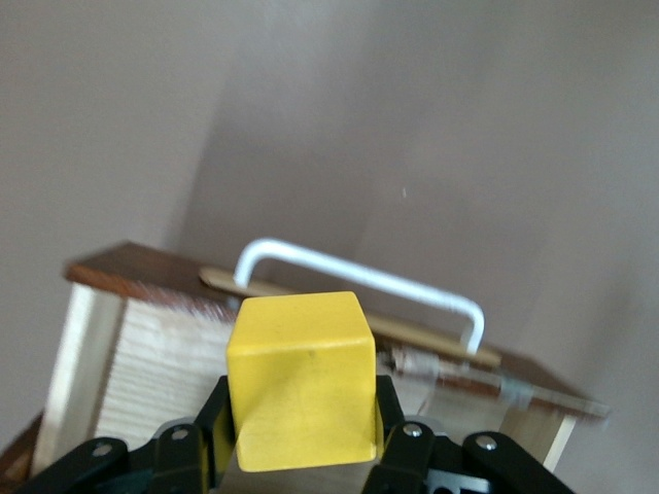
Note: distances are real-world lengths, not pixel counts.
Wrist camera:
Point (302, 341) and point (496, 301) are fourteen inches apart.
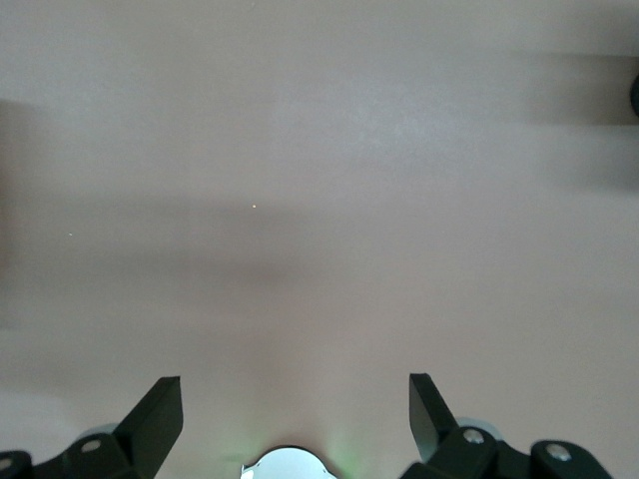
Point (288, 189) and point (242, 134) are four inches apart.
